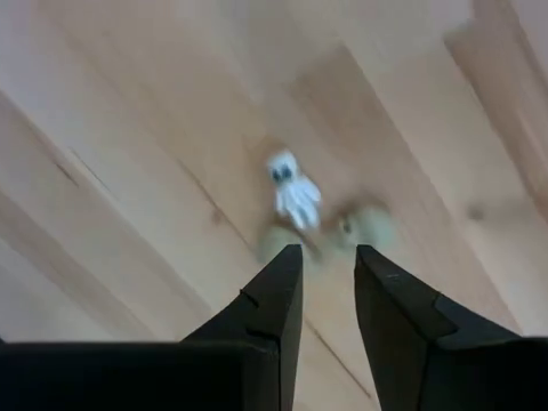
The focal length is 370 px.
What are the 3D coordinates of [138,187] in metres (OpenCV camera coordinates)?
(-0.065, -0.009, 0.185)

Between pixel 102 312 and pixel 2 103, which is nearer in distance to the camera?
pixel 2 103

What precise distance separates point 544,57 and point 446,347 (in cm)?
12.8

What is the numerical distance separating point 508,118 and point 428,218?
52 mm

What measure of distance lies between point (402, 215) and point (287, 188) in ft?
0.178

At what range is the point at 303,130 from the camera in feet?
0.518

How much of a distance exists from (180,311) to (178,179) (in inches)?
3.18

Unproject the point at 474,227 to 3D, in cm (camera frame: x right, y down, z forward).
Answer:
(9.0, 1.0, 16.2)

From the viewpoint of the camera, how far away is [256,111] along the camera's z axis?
158mm

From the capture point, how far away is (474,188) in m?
0.154

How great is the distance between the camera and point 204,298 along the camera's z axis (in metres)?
0.208

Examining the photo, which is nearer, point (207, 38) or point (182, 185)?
point (207, 38)

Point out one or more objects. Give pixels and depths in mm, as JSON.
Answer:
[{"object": "white ghost trinket", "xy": [293, 195], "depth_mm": 159}]

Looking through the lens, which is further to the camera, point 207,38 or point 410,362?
point 207,38

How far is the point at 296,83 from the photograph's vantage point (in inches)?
5.91

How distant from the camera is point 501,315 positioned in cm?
17.9

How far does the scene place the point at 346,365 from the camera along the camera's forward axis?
8.33 inches

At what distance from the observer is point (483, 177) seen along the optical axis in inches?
5.98
